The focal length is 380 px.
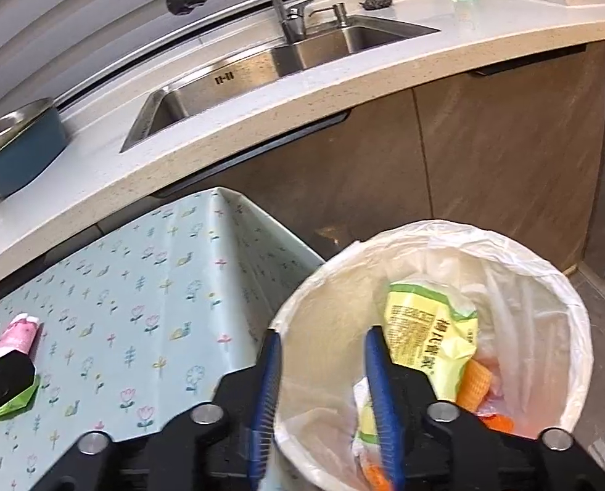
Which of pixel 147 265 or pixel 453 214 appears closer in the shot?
pixel 147 265

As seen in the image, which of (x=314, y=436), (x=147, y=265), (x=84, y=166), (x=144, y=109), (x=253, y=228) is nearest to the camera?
(x=314, y=436)

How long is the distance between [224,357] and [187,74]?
2.826ft

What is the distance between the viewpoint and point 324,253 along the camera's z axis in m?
0.65

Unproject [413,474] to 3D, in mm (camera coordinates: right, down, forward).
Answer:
(21, 45, 62)

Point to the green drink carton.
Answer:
(14,402)

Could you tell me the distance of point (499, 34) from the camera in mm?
478

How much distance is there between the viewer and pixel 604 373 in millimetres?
730

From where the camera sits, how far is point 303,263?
59.1 centimetres

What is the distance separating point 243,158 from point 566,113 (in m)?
0.63

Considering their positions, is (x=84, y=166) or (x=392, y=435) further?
(x=84, y=166)

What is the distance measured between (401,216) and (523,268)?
1.234 feet

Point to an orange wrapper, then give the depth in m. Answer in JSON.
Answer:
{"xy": [480, 384], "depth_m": 0.362}

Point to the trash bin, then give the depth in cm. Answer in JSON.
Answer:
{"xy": [575, 319], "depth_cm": 21.5}

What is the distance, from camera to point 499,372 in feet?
1.18

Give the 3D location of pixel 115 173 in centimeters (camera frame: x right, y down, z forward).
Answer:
(-26.6, -10.2, 49.0)

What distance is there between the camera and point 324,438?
29.4 cm

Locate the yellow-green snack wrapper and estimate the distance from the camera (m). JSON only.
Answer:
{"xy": [428, 332], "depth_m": 0.322}

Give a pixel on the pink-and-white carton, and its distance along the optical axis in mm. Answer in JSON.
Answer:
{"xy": [21, 336], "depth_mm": 351}

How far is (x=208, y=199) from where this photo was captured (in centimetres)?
47.2

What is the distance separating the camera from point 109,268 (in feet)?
1.43

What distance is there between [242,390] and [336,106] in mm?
458
